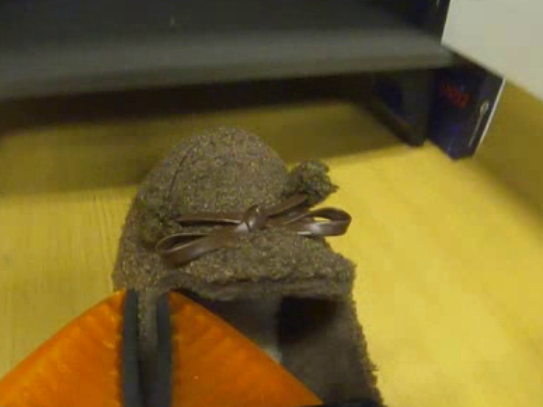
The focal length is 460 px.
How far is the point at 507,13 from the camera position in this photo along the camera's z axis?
308mm

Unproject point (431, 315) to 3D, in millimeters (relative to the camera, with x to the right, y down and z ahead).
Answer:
(117, 93, 298)

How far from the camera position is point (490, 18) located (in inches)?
12.84

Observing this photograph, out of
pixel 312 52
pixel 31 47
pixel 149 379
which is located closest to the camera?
pixel 149 379

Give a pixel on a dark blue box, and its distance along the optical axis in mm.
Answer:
(465,110), 424 mm

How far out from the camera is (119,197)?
0.34 meters

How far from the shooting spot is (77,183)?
0.34m

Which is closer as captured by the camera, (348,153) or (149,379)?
(149,379)

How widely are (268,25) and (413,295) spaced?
0.27 meters

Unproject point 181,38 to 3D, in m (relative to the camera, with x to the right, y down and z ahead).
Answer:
(-0.063, -0.137, 0.304)

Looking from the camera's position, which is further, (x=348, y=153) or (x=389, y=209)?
(x=348, y=153)

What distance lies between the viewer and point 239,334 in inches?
4.99

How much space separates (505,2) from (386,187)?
8.33 inches

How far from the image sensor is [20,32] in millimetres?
280

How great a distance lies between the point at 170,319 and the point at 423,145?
409 mm

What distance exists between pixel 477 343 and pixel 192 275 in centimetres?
23.9

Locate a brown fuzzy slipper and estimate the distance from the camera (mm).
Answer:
[239, 222], 167 mm

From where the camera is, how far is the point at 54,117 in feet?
1.31

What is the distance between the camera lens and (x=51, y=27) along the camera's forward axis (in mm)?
295
